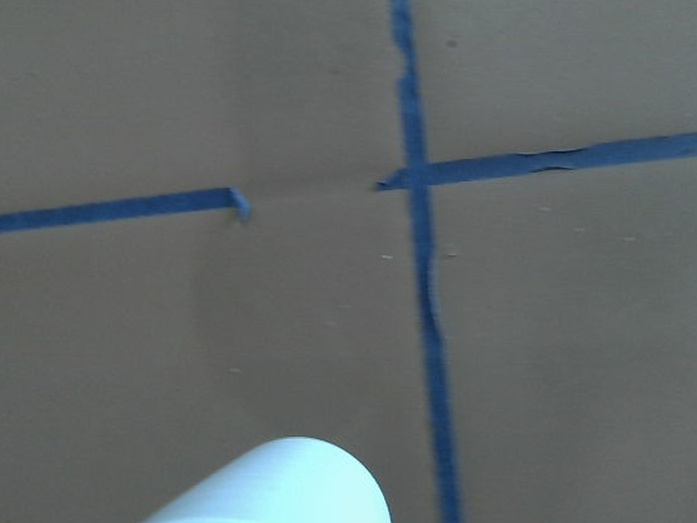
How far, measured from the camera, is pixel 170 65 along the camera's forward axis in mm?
288

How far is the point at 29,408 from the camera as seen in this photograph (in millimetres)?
300

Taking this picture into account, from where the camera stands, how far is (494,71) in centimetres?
25.9

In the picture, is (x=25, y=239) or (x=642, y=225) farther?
(x=25, y=239)

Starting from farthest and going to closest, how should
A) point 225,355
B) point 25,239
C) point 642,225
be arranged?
point 25,239, point 225,355, point 642,225

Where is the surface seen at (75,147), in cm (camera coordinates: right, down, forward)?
(-14.0, -5.9, 29.7)

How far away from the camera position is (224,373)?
11.03 inches

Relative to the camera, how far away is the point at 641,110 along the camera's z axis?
0.811 feet

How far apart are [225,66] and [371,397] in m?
0.173

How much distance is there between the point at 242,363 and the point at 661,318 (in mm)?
188

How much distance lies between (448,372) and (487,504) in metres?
0.061

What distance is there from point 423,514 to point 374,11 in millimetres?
232

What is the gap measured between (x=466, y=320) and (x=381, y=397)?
0.052 metres

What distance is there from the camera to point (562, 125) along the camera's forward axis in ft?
0.830

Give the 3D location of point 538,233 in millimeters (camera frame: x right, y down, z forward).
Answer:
(83, -12, 254)

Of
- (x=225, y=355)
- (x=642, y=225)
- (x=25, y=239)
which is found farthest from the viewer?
(x=25, y=239)

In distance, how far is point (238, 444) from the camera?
0.278 m

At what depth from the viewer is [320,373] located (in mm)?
271

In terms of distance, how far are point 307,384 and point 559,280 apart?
0.124m

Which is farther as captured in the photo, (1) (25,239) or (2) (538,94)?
(1) (25,239)

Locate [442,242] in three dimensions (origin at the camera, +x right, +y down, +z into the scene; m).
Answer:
(0.042, -0.009, 0.261)

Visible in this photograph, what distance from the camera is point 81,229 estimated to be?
11.65 inches

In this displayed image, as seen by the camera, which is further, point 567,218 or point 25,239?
point 25,239
